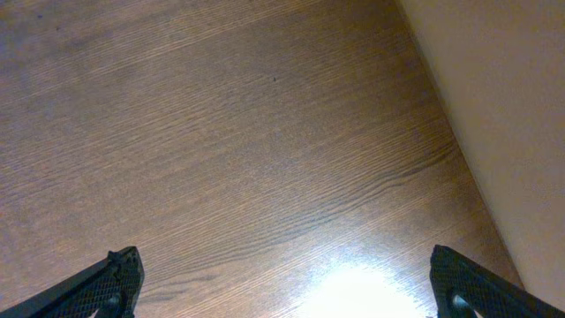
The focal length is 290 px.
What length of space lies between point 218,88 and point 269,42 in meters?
0.092

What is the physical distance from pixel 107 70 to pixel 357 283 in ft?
1.328

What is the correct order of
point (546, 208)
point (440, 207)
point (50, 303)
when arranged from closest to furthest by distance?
point (50, 303) < point (546, 208) < point (440, 207)

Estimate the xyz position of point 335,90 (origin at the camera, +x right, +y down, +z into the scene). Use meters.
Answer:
(0.073, -0.090, 0.381)

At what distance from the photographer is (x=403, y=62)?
40.1 centimetres

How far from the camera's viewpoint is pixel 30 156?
1.049 feet

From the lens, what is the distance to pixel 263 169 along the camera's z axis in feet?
1.172

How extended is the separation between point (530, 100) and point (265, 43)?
29.8cm

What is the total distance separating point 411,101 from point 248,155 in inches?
9.39

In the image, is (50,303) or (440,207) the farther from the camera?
(440,207)

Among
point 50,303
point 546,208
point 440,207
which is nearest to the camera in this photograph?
point 50,303

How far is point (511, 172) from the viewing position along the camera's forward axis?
1.107 ft

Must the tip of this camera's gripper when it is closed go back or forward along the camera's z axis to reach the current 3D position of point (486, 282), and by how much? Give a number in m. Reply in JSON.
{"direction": "back", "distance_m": 0.025}

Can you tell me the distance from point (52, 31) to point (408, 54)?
1.495 ft

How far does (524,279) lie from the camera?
0.384 m

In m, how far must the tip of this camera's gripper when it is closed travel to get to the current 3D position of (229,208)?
0.260

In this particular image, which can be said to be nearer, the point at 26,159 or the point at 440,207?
the point at 26,159

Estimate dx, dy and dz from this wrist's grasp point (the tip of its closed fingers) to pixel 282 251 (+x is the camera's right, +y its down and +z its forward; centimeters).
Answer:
(0.3, 8.0, 25.6)

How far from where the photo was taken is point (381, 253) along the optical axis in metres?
0.369

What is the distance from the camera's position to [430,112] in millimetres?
399

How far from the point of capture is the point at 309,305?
349 millimetres

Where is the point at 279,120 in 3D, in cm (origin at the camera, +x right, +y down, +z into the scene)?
(-0.1, -4.8, 36.6)

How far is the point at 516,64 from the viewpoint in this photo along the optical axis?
284 millimetres

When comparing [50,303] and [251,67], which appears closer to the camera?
[50,303]

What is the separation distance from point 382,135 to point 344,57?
11.7 cm

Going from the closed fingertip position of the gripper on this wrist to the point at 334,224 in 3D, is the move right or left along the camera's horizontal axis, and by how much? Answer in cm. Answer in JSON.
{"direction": "right", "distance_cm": 6.9}

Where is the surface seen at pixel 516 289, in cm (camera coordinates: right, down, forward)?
(5.5, 3.0, 6.6)
